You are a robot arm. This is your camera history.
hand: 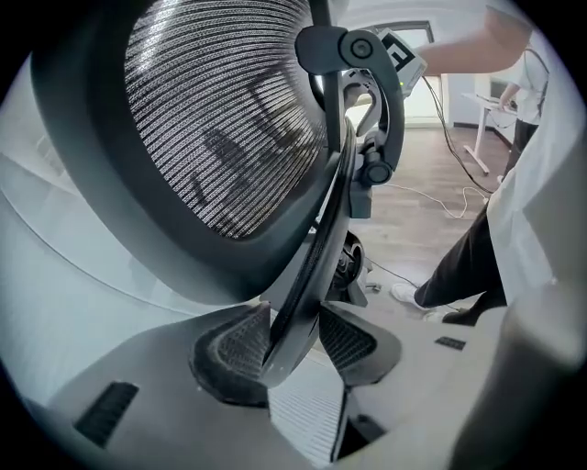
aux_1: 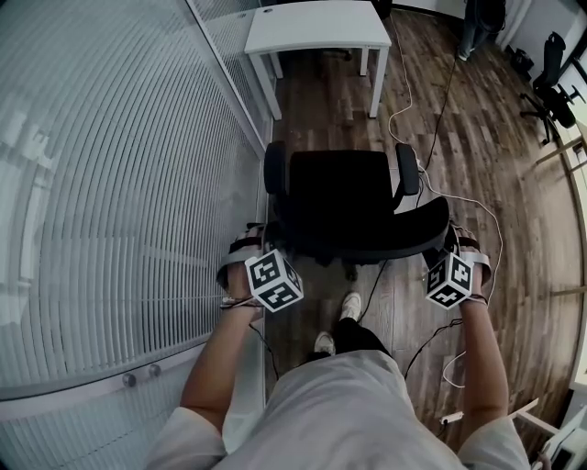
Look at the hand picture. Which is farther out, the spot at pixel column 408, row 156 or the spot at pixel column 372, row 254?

spot at pixel column 408, row 156

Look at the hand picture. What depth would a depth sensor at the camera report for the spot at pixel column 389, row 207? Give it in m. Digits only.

1.117

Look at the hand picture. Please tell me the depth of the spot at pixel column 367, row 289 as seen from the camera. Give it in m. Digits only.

0.898

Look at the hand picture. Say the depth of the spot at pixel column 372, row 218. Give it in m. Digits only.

1.155

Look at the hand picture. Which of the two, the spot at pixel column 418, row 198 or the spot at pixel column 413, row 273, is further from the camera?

spot at pixel column 418, row 198

